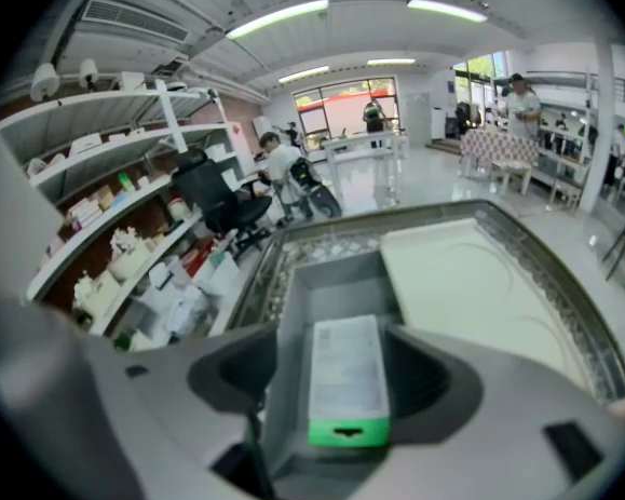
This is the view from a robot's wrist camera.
> How far away does the surface at x=213, y=247 sit from the point where this was shot? Answer in feet. Round it.
5 ft.
> Can you tell how far the surface at x=181, y=232 is from the camera? Answer in feet. Round it.
4 ft.
> Which would the camera see as farther away: the surface at x=282, y=219 or the surface at x=231, y=220?
The surface at x=282, y=219.
> How far back is the surface at x=235, y=174 relative to the surface at x=220, y=265, as seen by the camera? Answer in feet. Round it.
3 ft.
> What depth does the camera see the surface at x=412, y=124 at? Answer in feet. Round it.
13 ft.
> How far do you reckon the surface at x=282, y=219 is from the surface at x=235, y=174? Answer in feet. Round it.
4 ft.
> How long would a straight line from the surface at x=231, y=220 to the surface at x=213, y=247 be? Answer in feet. Round it.
1 ft.
